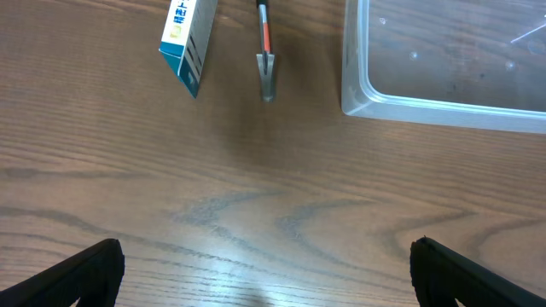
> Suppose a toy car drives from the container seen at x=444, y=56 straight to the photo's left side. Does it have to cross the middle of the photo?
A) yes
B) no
A
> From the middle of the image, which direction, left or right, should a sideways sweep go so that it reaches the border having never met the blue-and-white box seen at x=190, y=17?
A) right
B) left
A
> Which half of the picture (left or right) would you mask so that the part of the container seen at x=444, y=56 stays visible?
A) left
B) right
A
